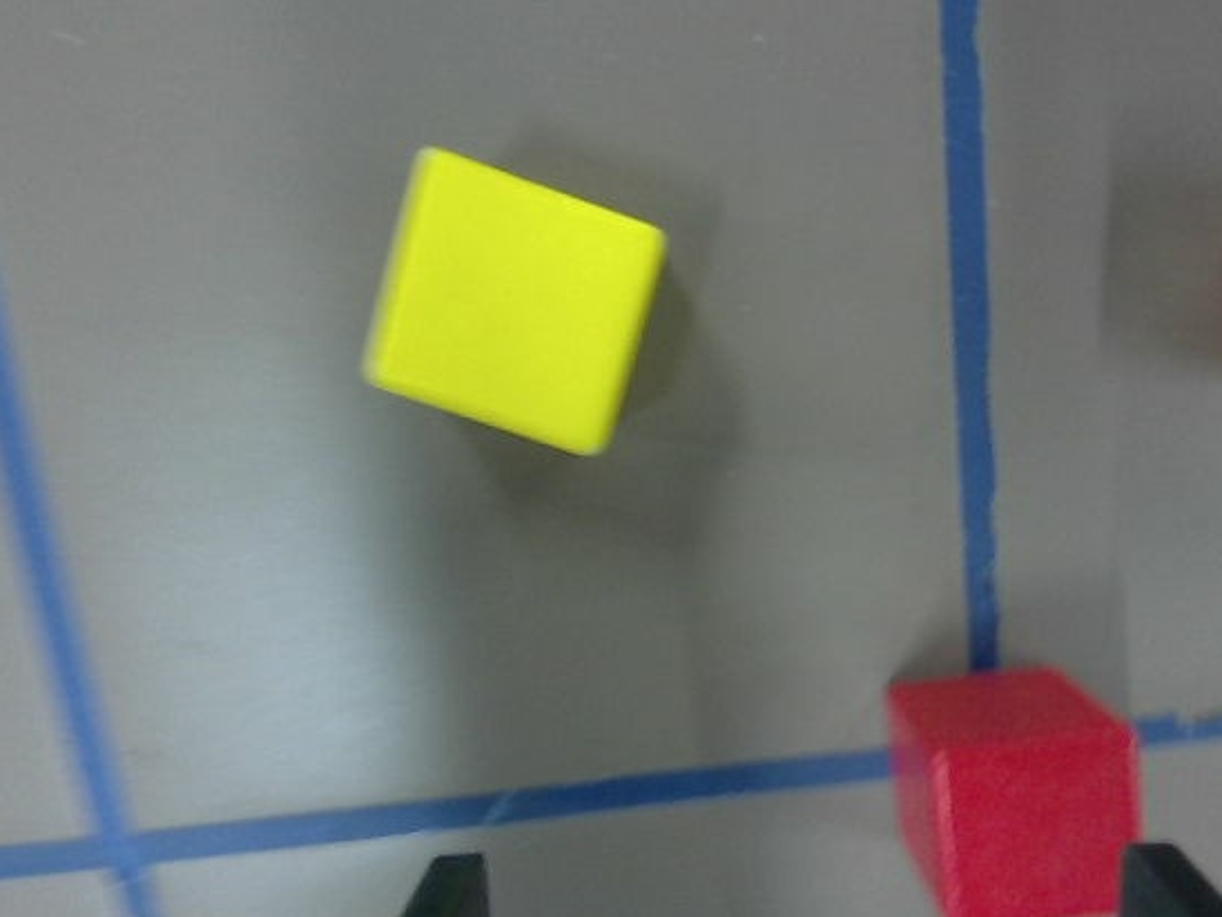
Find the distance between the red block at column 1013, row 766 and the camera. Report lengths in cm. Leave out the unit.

22

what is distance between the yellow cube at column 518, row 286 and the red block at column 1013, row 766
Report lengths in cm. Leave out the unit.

14

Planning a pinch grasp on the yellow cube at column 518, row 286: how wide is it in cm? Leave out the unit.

5

